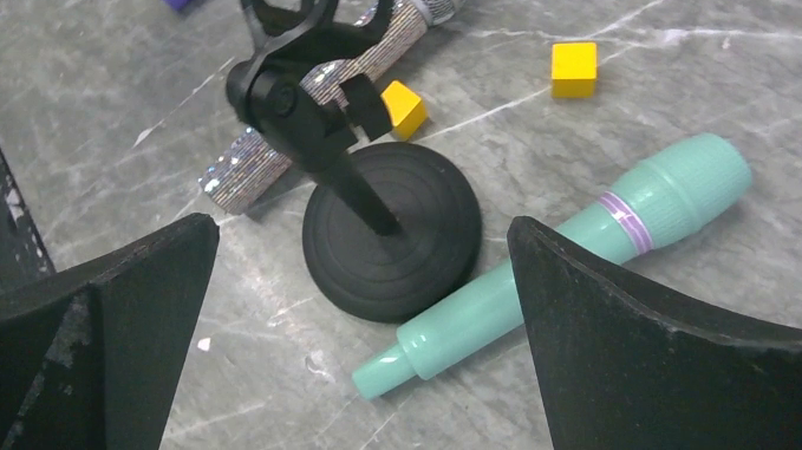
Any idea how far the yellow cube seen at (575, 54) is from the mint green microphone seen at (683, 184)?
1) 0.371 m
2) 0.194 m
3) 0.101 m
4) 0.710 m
3
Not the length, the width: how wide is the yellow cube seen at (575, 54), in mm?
25 mm
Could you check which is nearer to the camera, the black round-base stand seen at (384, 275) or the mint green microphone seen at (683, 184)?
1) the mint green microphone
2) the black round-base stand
1
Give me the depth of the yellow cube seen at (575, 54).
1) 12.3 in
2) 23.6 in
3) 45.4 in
1
